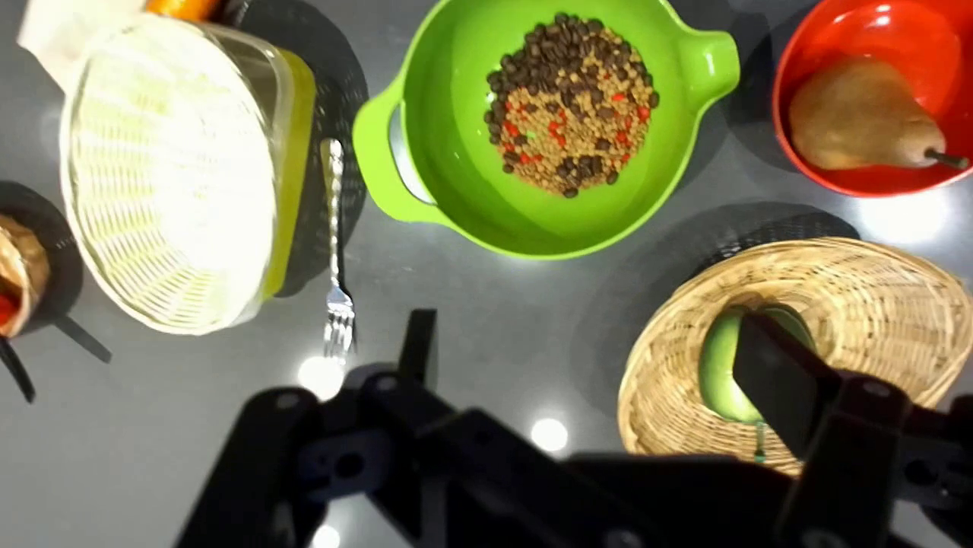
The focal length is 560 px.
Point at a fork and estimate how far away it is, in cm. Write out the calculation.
Location: (339, 328)
Edges: (336, 139), (339, 360)
Size in the image = √((339 − 336)² + (360 − 139)²) = 221 px
Physical size ≈ 20.4 cm
Depth = focal length × physical size / size in the image = 560 × 20.4 / 221 = 51.7 cm
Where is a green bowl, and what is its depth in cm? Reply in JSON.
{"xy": [528, 223], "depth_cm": 42.0}
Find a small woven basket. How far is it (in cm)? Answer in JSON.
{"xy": [883, 307], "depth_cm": 39.5}
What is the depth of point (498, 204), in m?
0.43
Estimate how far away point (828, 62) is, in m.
0.36
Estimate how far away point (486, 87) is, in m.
0.42
